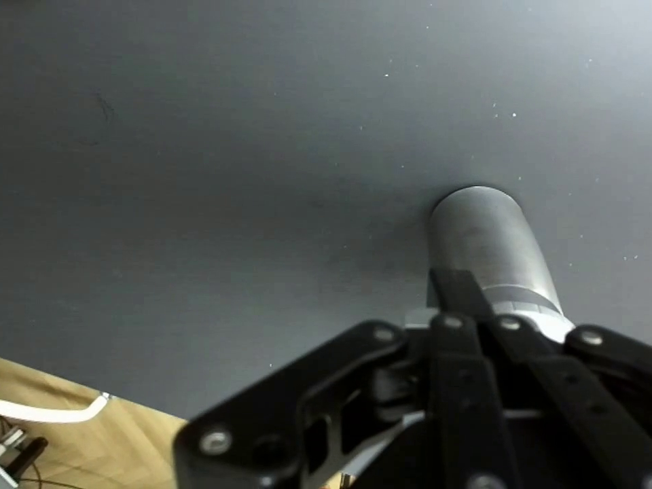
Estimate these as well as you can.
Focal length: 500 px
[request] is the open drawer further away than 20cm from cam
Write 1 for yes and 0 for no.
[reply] I can't see the open drawer here.
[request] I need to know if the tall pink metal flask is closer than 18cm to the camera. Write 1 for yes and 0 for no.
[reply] No tall pink metal flask in view, so I can't say.
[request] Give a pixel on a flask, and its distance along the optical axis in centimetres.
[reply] (487, 235), 37.9cm
